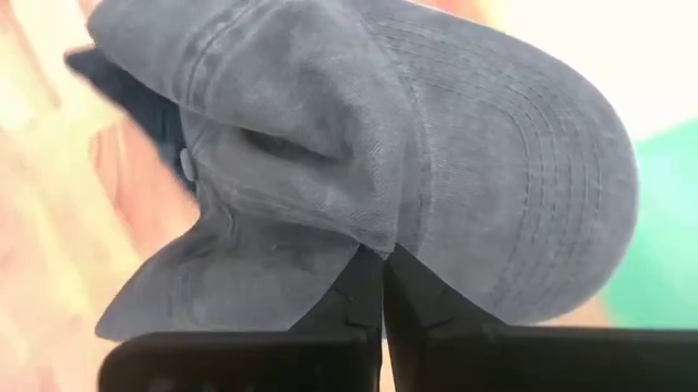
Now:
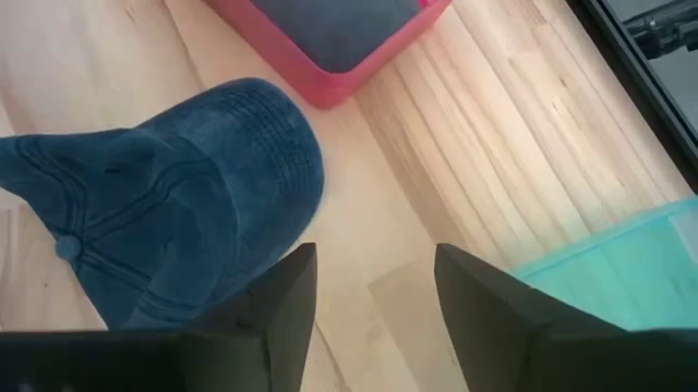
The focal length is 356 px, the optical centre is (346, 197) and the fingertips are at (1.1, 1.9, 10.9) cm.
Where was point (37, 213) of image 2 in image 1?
[145, 125]
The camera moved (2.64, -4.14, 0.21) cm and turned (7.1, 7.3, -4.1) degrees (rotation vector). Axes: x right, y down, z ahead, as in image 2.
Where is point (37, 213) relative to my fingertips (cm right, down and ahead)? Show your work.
In image 1: (145, 125)
Lens distortion: small
With the camera's turn undone = (145, 125) rotated by (-7.1, -7.3, 4.1) degrees = (90, 149)
Parallax in y = 149 - 213 = -64 px
Pixels from centre = 149 - 197 = -48 px
Depth = (focal length · move down - pixels from centre · move ahead) / parallax = (356 · (-4.14) - (-48) · 0.21) / (-64) = (-1473.84 - (-10.08)) / (-64) = -1463.76 / (-64) = 22.9 cm
Right of the camera ≈ -20.2 cm
Down from the camera ≈ 1.0 cm
From the fingertips = (right, down, depth) - fingertips = (-20.2, 1.0, 22.9) - (1.1, 1.9, 10.9) = (-21.3, -0.9, 12.0) cm
Between the fingers? no
